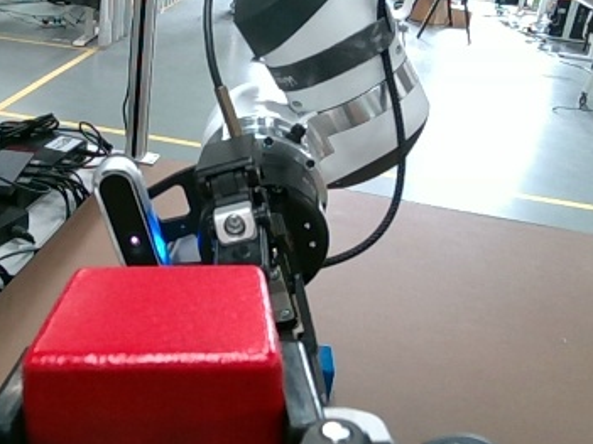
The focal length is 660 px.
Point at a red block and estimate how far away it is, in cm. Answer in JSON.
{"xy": [154, 372], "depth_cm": 11.9}
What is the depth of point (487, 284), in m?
1.120
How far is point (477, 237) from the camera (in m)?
1.286
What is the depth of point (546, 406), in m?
0.842
